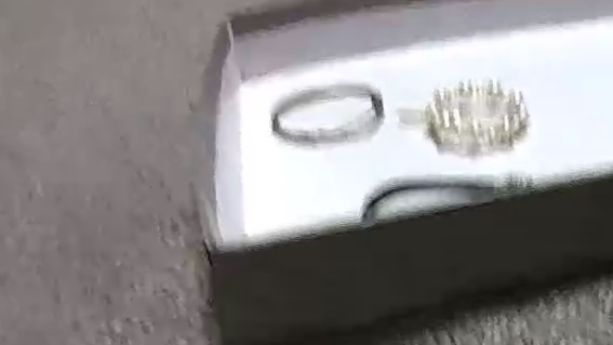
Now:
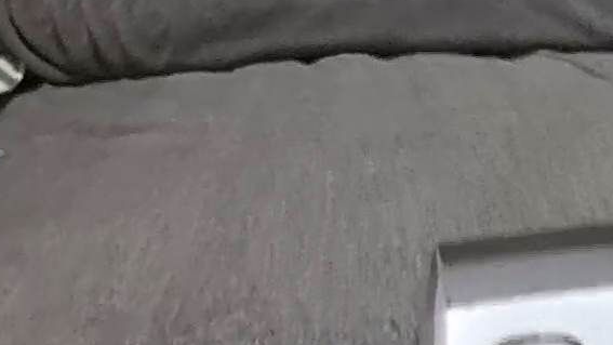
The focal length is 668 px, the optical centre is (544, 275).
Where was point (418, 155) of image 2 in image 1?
out of view
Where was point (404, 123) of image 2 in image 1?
out of view
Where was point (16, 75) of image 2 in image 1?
out of view
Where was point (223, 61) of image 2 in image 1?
out of view
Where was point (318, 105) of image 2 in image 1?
out of view
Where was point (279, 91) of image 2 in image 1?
out of view
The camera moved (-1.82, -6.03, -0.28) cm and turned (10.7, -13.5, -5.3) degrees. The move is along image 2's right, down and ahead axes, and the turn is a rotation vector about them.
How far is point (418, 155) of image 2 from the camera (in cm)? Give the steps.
Same point in image 1: out of view, so can't triangulate
Depth ≈ 49.1 cm
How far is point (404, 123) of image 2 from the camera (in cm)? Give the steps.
Same point in image 1: out of view, so can't triangulate
Depth ≈ 55.1 cm
